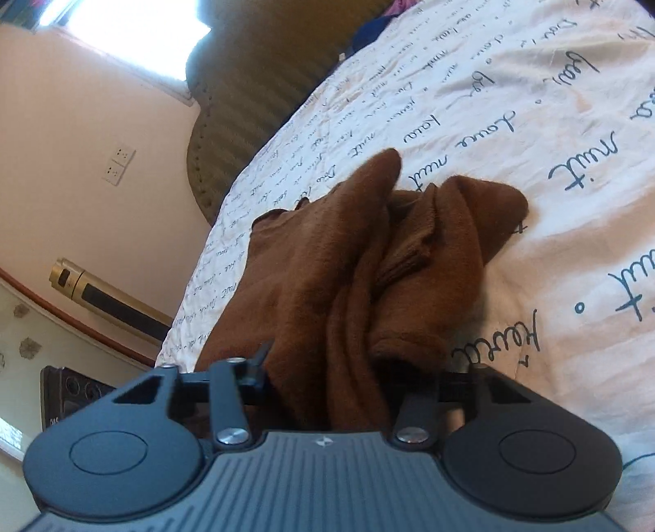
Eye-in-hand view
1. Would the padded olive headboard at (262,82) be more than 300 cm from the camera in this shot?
No.
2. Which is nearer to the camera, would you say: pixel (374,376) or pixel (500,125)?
pixel (374,376)
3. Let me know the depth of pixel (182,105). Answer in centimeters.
104
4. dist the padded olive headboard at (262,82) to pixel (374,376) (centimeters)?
131
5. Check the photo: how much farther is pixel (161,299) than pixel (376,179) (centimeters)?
109
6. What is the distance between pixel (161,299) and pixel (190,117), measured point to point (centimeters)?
79
